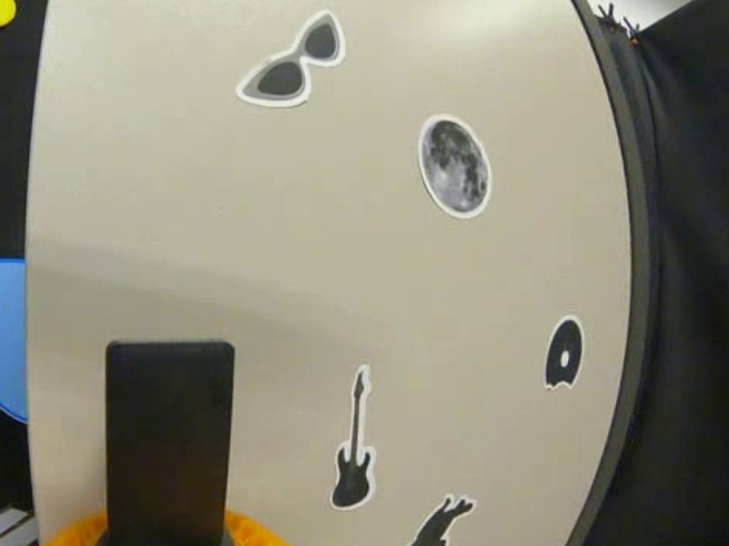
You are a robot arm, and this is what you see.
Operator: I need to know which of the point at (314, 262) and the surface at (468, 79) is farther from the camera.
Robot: I'd go with the surface at (468, 79).
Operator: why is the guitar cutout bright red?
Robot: It isn't red, the guitar cutout is black with a white border.
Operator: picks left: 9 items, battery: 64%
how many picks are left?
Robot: 9 items
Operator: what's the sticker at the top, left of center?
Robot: a pair of sunglasses
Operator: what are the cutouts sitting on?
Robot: They're on a smooth, plain beige-grey surface with a curved dark edge.
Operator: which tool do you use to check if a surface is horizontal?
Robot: a spirit level
